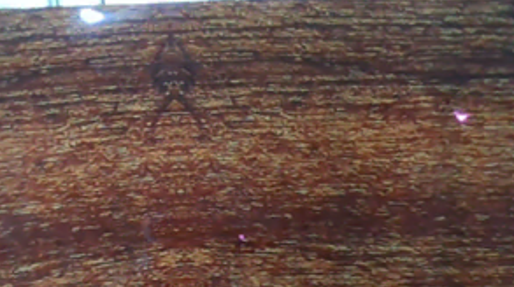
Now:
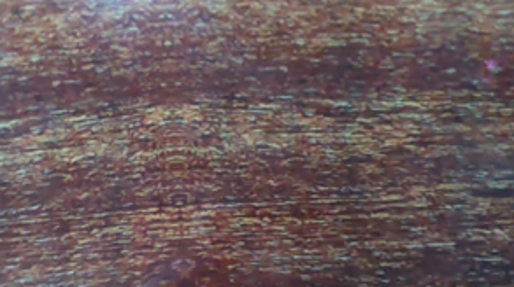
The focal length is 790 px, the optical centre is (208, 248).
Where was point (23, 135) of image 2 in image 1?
[44, 278]
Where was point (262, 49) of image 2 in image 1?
[267, 198]
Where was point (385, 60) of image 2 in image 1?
[381, 208]
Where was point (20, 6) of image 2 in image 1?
[42, 157]
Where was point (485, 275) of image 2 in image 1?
out of view
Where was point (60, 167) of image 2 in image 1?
out of view
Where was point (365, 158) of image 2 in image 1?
out of view
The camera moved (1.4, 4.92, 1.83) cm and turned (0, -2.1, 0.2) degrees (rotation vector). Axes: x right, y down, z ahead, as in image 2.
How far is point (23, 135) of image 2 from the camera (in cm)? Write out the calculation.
Same point in image 1: (44, 278)
Lens distortion: small
With the camera's turn undone = (44, 278) rotated by (0, 2.1, -0.2) degrees = (74, 278)
Shift in y = 278 - 135 = 143 px
Pixels from centre = 278 - 248 = 30 px
Depth = (focal length · move down - pixels from centre · move ahead) / shift = (790 · 4.92 - 30 · 1.83) / 143 = (3886.8 - 54.9) / 143 = 3831.9 / 143 = 26.8 cm
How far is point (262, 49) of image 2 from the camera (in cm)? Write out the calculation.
Same point in image 1: (267, 198)
Lens distortion: small
With the camera's turn undone = (267, 198) rotated by (0, 2.1, -0.2) degrees = (296, 198)
Shift in y = 198 - 49 = 149 px
Pixels from centre = 198 - 248 = -50 px
Depth = (focal length · move down - pixels from centre · move ahead) / shift = (790 · 4.92 - (-50) · 1.83) / 149 = (3886.8 - (-91.5)) / 149 = 3978.3 / 149 = 26.7 cm
